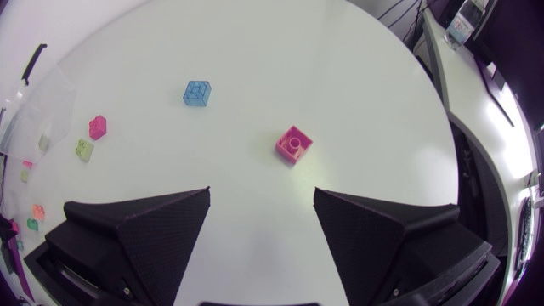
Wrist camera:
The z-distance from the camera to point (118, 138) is 25.0 cm.
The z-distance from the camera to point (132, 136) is 25.0 cm.
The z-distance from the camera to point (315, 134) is 24.9 cm.
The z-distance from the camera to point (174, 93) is 27.4 cm.
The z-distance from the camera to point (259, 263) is 19.5 cm.
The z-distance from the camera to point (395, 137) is 24.7 cm.
